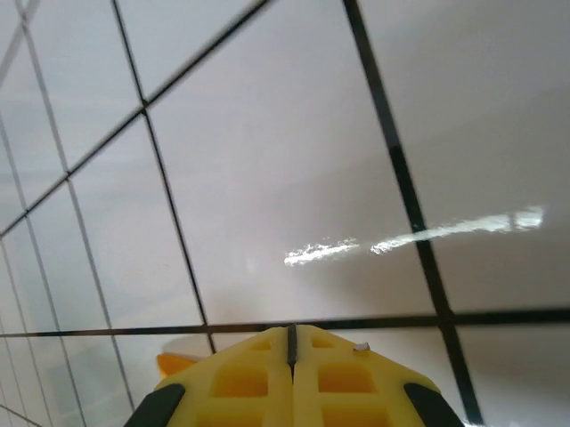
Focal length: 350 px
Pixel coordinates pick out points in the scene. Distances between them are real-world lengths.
**Could you work out the distance between pixel 162,348 and pixel 443,106? Roughly is fine.**
17cm.

**What distance is pixel 422,213 from the camera at? Roughly is fine.**
9cm.

**What is the Euclidean distance between pixel 318,322 and pixel 422,213? Roughly is fine.**
5cm.

**Not the pixel distance, the real one: how far is pixel 333,116 from pixel 147,385? Roughly is fine.**
18cm.

